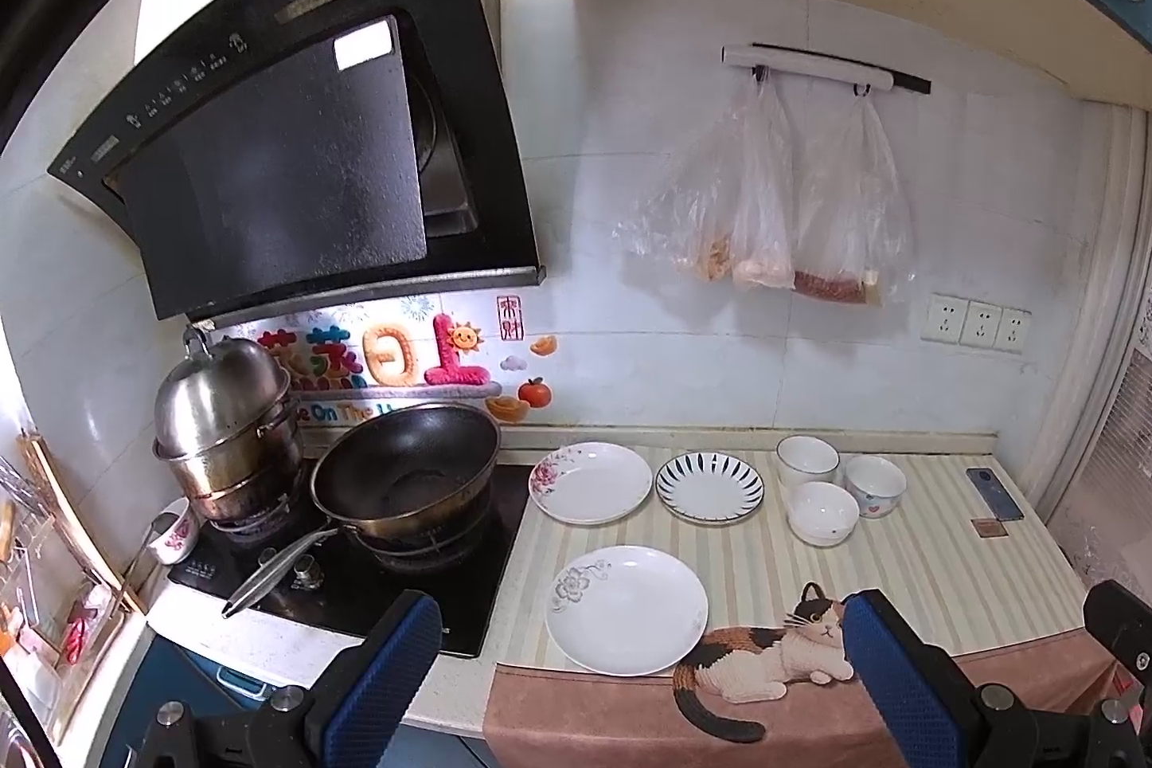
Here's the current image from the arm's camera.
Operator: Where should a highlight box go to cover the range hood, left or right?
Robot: left
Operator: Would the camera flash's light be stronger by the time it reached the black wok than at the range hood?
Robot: no
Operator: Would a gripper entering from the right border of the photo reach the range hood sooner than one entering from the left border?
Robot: no
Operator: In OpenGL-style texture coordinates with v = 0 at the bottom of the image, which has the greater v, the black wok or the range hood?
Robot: the range hood
